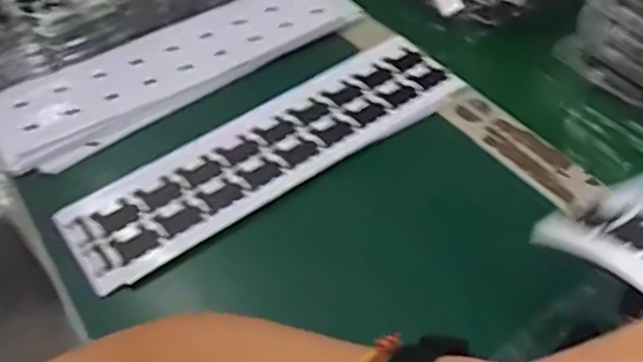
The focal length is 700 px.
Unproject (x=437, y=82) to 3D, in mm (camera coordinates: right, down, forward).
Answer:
(97, -83, 580)

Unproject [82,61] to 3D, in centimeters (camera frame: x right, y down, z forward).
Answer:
(-21.0, -10.6, 64.0)

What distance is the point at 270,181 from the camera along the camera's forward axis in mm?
520

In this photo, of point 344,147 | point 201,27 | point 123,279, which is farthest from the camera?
point 201,27

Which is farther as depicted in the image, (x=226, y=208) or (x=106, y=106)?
(x=106, y=106)

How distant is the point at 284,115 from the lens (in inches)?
22.33

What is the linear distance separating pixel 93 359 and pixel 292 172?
0.212 meters

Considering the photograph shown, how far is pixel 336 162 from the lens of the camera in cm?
53.5

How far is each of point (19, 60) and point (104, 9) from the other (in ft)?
0.275

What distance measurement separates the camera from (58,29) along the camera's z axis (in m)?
0.636

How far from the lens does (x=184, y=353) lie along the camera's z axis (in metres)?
0.350

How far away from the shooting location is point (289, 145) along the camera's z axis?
54.4 centimetres

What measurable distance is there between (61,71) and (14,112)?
0.180 feet

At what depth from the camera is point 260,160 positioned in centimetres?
53.6

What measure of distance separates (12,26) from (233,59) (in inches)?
7.58

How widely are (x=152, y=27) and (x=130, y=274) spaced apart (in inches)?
10.87

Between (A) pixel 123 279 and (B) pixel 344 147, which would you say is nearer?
(A) pixel 123 279

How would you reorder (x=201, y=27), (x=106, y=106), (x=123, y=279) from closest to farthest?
1. (x=123, y=279)
2. (x=106, y=106)
3. (x=201, y=27)

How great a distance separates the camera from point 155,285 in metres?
0.482

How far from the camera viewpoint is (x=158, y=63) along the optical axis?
2.088ft

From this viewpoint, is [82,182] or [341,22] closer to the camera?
[82,182]

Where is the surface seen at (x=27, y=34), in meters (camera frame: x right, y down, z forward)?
(-0.253, -0.128, 0.628)

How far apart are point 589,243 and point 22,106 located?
0.489 m
